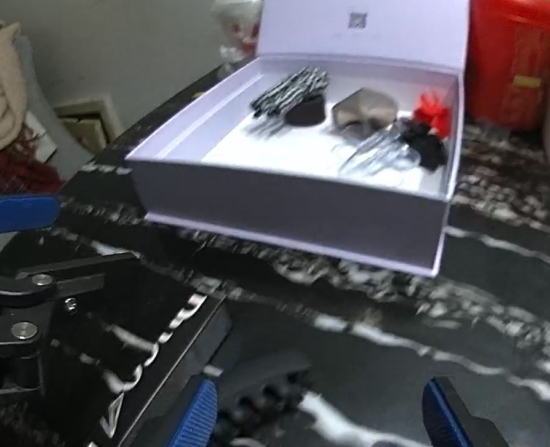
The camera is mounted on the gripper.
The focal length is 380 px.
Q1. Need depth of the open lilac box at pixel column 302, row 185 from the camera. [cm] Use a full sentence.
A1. The estimated depth of the open lilac box at pixel column 302, row 185 from the camera is 21.6 centimetres.

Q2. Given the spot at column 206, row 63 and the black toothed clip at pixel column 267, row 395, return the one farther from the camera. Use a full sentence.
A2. Of the spot at column 206, row 63 and the black toothed clip at pixel column 267, row 395, the one sitting further away is the spot at column 206, row 63.

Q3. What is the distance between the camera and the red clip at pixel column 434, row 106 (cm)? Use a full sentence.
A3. The estimated depth of the red clip at pixel column 434, row 106 from the camera is 33.2 centimetres.

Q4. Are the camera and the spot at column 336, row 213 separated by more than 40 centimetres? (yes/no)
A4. No

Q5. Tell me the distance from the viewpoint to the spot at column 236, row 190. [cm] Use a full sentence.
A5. Relative to the camera, the spot at column 236, row 190 sits at a depth of 24.1 centimetres.

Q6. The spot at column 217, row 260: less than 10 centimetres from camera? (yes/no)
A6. No

